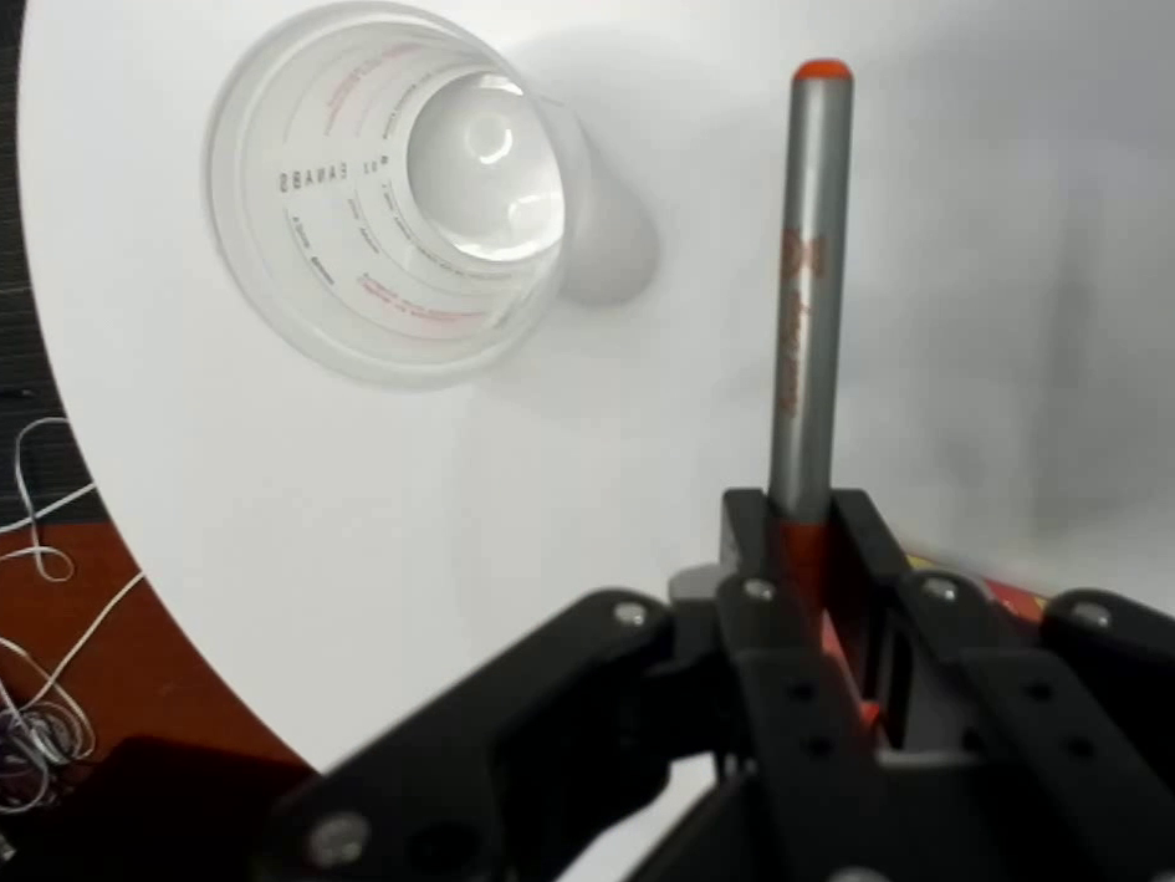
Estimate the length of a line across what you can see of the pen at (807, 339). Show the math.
Real size ≈ 1.1 cm
Opposite edges: (776, 337), (838, 341)
Size in the image = √((838 − 776)² + (341 − 337)²) = 62 px
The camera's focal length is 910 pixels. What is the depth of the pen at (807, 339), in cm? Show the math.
Depth = focal length × real size ÷ size in the image = 910 × 1.1 ÷ 62 = 16.1 cm
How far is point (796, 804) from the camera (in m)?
0.079
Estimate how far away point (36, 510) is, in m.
1.367
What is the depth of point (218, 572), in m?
0.409
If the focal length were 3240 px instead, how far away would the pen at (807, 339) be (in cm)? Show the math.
Depth = focal length × real size ÷ size in the image = 3240 × 1.1 ÷ 62 = 57.5 cm
